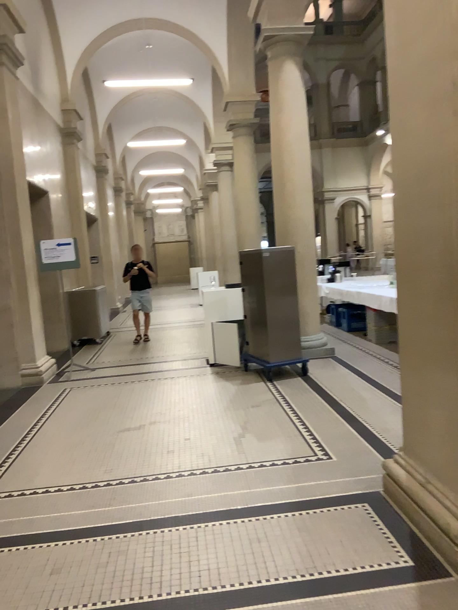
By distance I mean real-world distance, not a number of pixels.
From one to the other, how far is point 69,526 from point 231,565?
101cm

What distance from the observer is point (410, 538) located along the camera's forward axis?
2475mm

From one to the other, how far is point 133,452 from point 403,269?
239cm

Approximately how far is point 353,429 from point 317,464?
28.6 inches

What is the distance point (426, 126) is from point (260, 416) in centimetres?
289

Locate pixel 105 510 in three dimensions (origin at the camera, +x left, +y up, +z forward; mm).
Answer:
(734, -1215, 2988)

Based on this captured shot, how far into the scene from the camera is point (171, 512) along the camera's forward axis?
2.90 m

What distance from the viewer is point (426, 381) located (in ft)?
8.13

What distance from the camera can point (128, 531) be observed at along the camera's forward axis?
107 inches

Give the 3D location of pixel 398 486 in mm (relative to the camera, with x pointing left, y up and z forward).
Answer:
(-902, -981, 2727)

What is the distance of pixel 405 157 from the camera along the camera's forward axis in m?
2.53

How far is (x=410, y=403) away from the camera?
106 inches

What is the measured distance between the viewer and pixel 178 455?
3.72 meters

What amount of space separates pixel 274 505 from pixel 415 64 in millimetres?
2406

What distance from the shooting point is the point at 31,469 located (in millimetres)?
3676

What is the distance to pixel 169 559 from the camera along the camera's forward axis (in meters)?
2.44

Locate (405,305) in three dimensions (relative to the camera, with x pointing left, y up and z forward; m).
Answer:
(-0.91, -0.01, 2.65)
